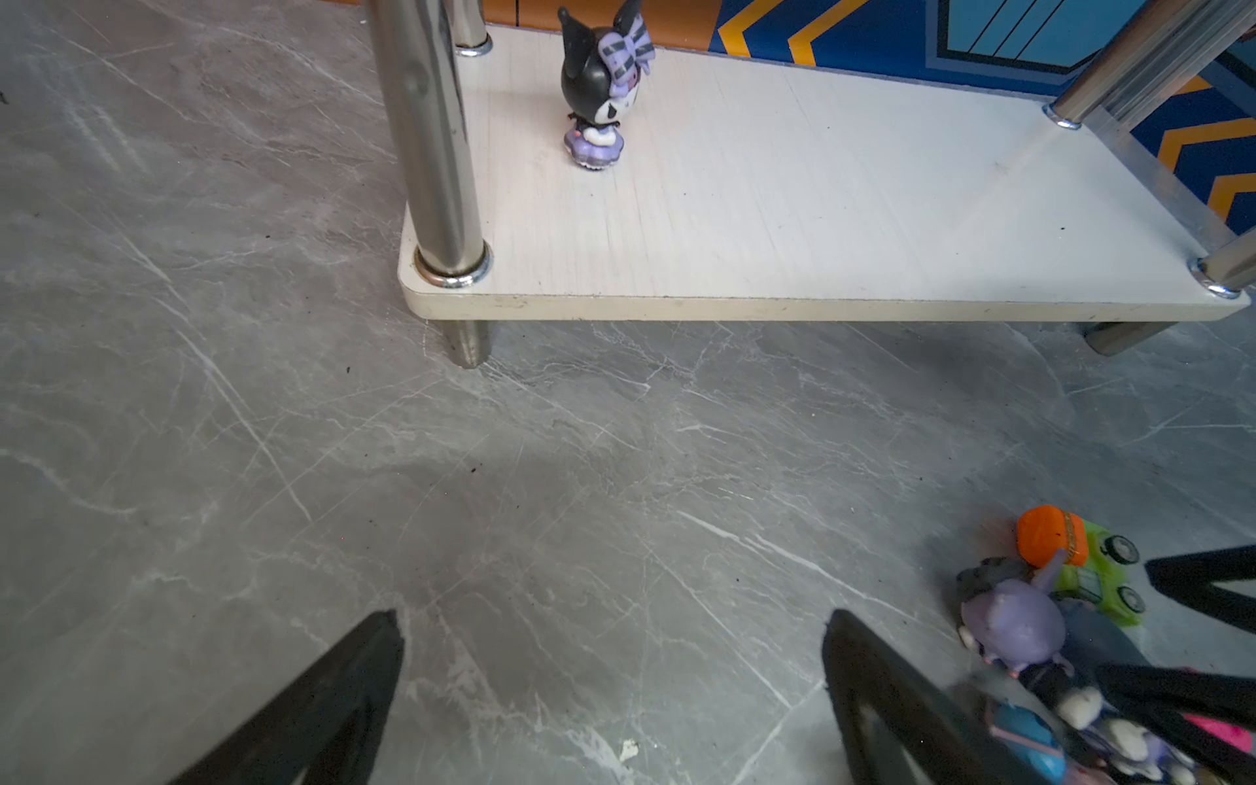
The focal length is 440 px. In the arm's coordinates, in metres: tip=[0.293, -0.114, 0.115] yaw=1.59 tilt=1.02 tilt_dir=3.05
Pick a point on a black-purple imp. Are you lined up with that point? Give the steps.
Black-purple imp: at (606, 95)
Going straight down, the gripper lands at: (562, 655)
Gap right in the image ≈ 0.000 m
Gap up in the image ≈ 0.188 m
Image right, in the arm's axes = (cos(yaw), sin(yaw)) = (cos(1.59), sin(1.59)) = (-0.019, 1.000)
Image up, in the arm's axes = (-sin(yaw), cos(yaw)) = (-1.000, -0.019)
Move = gap right · image right + gap up · image up = 0.000 · (-0.019, 1.000) + 0.188 · (-1.000, -0.019) = (-0.188, -0.004) m
New position = tip + move = (0.293, -0.114) + (-0.188, -0.004) = (0.105, -0.118) m
Distance to move = √((-0.188)² + (-0.004)²) = 0.188 m
Lined up (within 0.02 m)? 0.188 ≥ 0.02, so no
